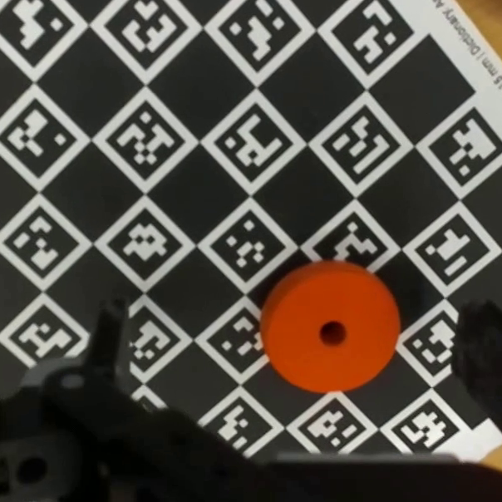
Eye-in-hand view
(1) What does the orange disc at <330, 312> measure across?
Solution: 37 millimeters
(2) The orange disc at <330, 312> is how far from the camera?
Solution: 162 millimeters
